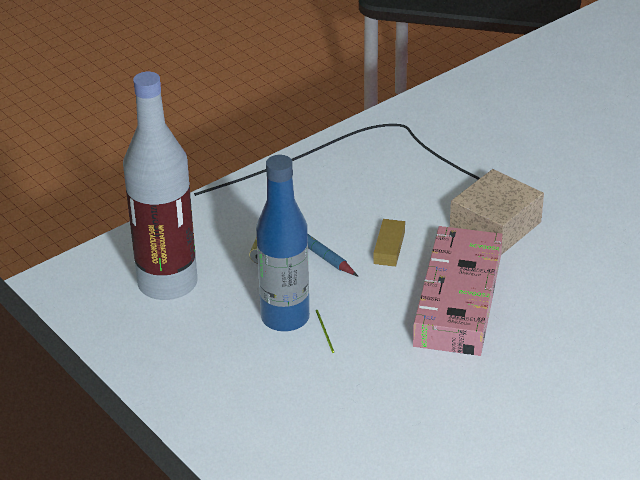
Camera-to-box located at x=458, y=291 range (m)? Round it. approximately 1.8 m
How far is the bottle located at x=159, y=200 from where the picture was taken (m)? Round it. approximately 1.8 m
Depth comparison between pixel x=159, y=175 and pixel x=309, y=192: which is farther? pixel x=309, y=192
what depth is the block located at x=389, y=242 at
(Unit: m) Round it. approximately 1.9 m
